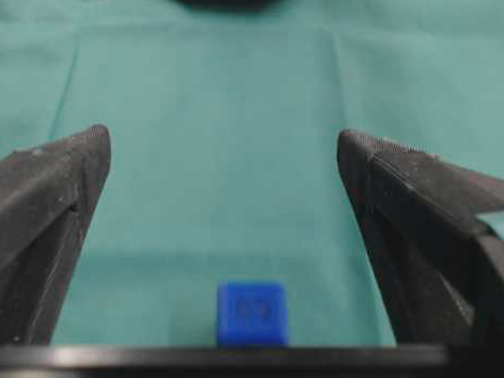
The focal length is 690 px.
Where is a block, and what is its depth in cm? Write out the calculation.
Location: (253, 313)
Opposite edges: (217, 314), (287, 314)
Apparent size = 287 - 217 = 70 px
True size ~ 4.0 cm
Depth = focal length * true size / apparent size = 690 * 4.0 / 70 = 39.4 cm
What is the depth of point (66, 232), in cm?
14.0
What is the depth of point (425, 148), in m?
0.55
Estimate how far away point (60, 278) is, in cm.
13.4
